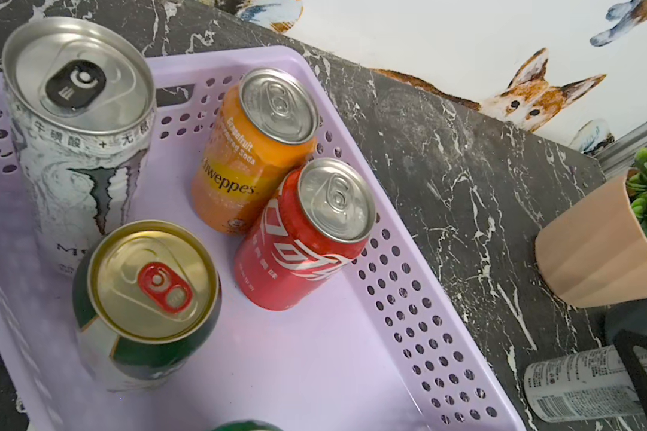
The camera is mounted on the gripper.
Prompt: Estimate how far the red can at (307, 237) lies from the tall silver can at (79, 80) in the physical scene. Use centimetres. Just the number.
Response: 12.8

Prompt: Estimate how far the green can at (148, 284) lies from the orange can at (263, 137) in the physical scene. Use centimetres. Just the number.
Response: 11.0

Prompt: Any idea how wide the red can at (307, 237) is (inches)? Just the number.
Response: 2.4

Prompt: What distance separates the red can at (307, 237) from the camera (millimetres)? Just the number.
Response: 234

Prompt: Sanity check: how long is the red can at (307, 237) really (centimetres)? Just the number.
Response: 11.8

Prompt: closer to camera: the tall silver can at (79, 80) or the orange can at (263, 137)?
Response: tall silver can

